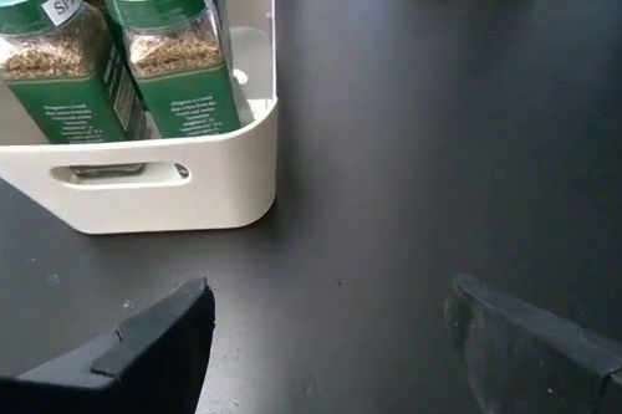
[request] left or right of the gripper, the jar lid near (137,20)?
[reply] Left, I think.
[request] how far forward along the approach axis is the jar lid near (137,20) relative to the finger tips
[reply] About 8.0 cm.
